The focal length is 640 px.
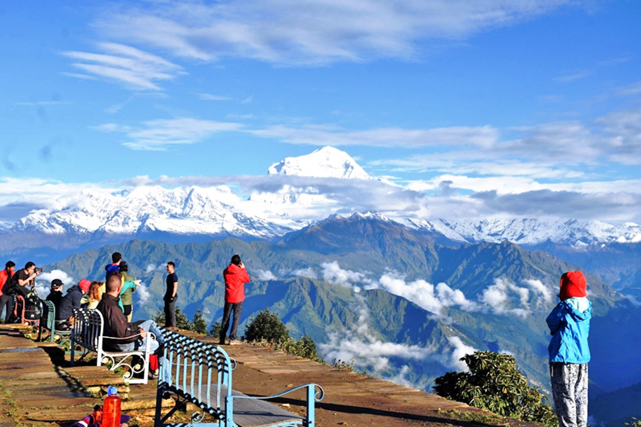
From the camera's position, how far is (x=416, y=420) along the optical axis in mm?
9023

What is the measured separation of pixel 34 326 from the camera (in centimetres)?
1781

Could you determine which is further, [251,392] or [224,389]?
[251,392]

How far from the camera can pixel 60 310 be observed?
14664 millimetres

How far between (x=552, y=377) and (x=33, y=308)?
16.1m

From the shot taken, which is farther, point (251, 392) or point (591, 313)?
point (251, 392)

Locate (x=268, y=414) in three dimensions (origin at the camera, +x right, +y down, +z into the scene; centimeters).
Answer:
(-48, 188, 597)

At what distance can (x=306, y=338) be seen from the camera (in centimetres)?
7488

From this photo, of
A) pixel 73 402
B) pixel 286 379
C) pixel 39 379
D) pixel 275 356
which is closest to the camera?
pixel 73 402

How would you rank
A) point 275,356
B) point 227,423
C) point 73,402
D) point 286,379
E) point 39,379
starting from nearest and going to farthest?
point 227,423 → point 73,402 → point 39,379 → point 286,379 → point 275,356

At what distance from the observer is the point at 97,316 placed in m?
9.60

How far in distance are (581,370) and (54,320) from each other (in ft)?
35.1

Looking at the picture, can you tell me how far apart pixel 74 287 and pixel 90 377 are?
680 centimetres

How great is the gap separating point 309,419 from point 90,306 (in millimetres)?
7666

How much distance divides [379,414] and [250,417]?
4.02 metres

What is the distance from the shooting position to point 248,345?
16.8 m

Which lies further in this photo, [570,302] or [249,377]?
[249,377]

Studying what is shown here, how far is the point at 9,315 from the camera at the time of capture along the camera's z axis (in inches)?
753

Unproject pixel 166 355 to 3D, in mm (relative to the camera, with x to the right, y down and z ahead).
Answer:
(-1757, 1623, 7316)

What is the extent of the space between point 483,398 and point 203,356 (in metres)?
7.26

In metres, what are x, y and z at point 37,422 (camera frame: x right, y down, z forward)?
(-3.13, 2.31, 7.08)

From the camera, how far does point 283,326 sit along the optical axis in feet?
222

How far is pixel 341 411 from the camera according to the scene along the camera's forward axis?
9.58 meters
